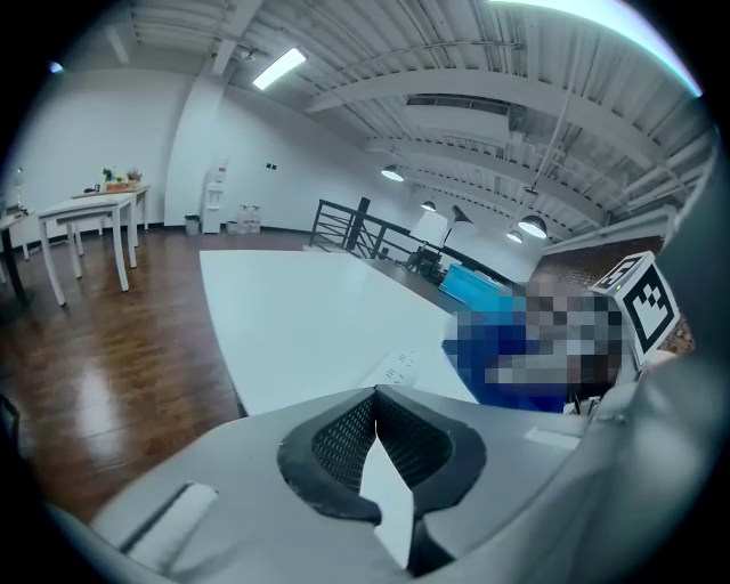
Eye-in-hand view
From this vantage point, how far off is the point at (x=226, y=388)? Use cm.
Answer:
roughly 61.6 centimeters
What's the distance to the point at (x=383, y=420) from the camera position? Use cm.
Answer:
roughly 9.0 centimeters
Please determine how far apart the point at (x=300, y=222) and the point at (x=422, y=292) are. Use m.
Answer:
roughly 3.458 meters
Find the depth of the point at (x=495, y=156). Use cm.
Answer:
roughly 191.7 centimeters
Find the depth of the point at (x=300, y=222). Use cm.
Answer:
roughly 333.8 centimeters
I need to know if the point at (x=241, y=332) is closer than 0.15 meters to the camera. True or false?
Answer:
false
